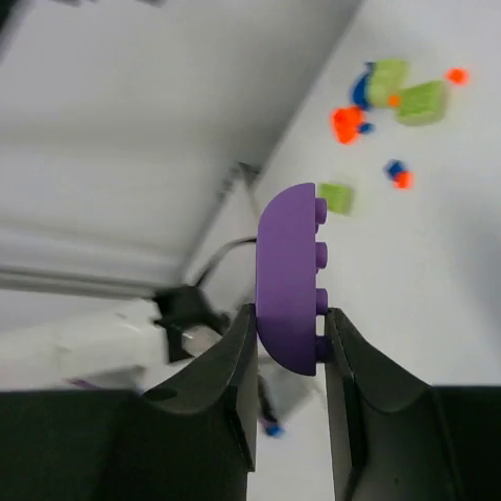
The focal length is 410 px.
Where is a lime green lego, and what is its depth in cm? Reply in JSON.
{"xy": [390, 72], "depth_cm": 42.7}
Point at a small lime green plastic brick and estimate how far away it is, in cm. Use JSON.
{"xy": [423, 104], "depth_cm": 38.8}
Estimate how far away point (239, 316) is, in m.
0.13
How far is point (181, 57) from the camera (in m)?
0.59
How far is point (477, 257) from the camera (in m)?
0.34
